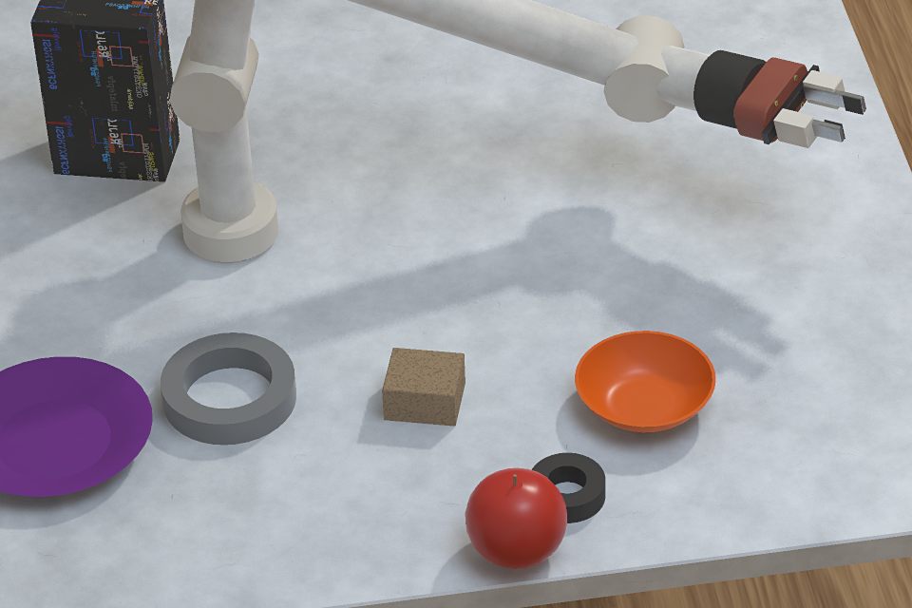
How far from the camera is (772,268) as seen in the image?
276.4 cm

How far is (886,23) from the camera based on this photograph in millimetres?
4148

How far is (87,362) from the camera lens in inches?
105.14

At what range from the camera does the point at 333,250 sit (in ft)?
9.191

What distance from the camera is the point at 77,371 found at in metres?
2.669

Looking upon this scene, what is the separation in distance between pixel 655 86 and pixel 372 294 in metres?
0.308

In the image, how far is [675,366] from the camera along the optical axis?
2653 millimetres

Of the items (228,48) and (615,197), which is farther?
(615,197)

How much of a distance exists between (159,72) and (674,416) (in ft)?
1.908

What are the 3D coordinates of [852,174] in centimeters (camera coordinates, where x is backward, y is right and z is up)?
(-285.8, 36.3, 11.9)

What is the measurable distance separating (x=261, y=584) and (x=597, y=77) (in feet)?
1.830

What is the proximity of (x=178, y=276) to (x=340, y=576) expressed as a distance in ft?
1.318

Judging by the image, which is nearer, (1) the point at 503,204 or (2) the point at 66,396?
(2) the point at 66,396

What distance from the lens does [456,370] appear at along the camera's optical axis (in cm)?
262.5

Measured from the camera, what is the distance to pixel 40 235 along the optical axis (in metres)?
2.831

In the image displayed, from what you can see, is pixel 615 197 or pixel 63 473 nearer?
pixel 63 473

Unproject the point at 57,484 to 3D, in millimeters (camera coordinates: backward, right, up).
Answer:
(-2573, -328, -149)
